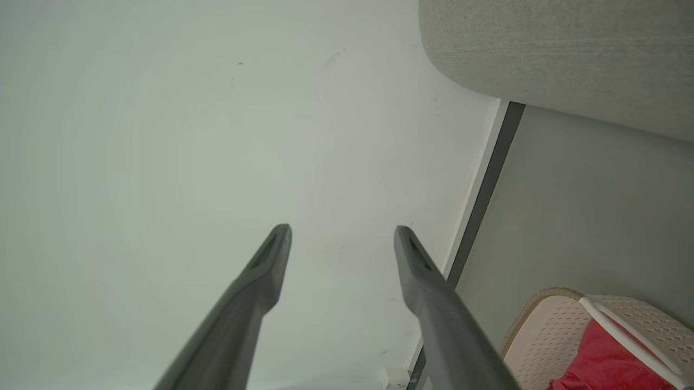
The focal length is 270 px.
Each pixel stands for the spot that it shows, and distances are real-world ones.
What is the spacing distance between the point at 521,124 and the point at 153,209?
84.4 centimetres

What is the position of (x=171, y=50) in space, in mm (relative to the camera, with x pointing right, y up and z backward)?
(-299, 284, -442)

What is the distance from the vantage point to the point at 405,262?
9.2 cm

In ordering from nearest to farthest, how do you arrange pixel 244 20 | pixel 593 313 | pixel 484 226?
pixel 593 313, pixel 244 20, pixel 484 226

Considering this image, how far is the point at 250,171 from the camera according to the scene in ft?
1.863

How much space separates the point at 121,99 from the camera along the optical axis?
46.5 cm

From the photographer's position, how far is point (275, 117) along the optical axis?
1.712 ft

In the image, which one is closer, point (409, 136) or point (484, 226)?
point (409, 136)

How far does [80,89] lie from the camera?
44.5cm

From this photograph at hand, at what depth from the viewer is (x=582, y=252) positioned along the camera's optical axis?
0.453 meters

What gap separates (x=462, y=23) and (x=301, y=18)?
313 millimetres

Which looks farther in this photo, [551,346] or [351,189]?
[351,189]

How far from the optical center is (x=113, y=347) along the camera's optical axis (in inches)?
29.87

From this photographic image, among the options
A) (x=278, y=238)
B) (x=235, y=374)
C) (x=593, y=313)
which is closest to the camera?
(x=235, y=374)

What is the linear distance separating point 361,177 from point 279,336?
0.583m

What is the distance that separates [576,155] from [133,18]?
0.798 m

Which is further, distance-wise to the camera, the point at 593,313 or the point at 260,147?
the point at 260,147

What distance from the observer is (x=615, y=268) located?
1.311 feet

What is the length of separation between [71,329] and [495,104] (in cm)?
124.4

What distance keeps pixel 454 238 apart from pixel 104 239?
868 millimetres

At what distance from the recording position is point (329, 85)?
19.97 inches

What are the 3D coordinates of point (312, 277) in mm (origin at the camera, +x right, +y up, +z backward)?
(-94, -173, -739)

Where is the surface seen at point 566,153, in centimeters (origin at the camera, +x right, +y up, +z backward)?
(41.7, 11.7, -48.3)
